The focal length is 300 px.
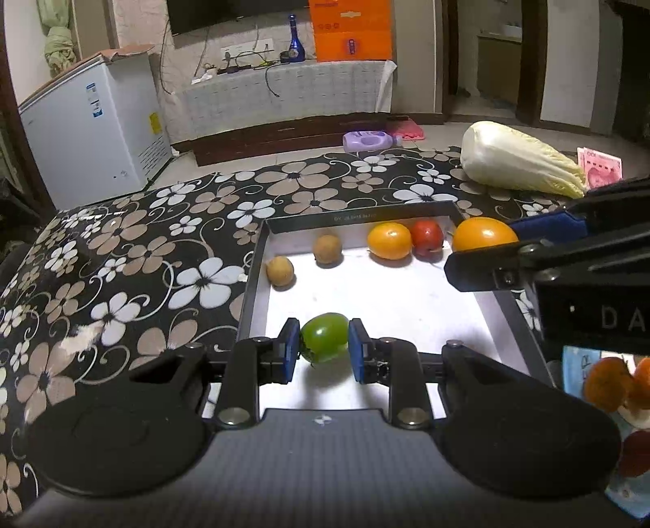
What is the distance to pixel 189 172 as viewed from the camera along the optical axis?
1667 mm

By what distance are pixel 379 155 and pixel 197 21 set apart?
6.055ft

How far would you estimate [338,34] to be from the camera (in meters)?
1.278

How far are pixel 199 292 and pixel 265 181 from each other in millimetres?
211

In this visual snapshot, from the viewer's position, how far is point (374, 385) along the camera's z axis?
181mm

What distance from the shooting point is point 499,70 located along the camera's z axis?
2.343m

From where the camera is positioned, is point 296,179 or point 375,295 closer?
point 375,295

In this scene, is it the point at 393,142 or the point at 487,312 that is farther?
the point at 393,142

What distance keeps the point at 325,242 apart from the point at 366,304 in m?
0.065

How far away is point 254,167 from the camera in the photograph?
1589 millimetres

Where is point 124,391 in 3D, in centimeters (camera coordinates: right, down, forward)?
(-5.0, 3.4, 5.8)

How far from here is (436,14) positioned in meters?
1.449

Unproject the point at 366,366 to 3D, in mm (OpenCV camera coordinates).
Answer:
(15, 39, 100)

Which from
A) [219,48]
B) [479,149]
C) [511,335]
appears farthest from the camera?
[219,48]

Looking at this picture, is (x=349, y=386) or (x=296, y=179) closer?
(x=349, y=386)

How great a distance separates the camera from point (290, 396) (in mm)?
180

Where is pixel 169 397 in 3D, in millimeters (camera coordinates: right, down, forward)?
(-37, 34, 61)

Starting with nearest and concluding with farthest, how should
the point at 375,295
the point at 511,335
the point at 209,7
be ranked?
1. the point at 511,335
2. the point at 375,295
3. the point at 209,7

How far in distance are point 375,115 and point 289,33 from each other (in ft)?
2.655

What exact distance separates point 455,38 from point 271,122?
2494mm

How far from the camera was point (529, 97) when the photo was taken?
1.941m

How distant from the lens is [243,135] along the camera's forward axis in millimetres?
1606

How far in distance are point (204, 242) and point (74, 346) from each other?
18.8cm
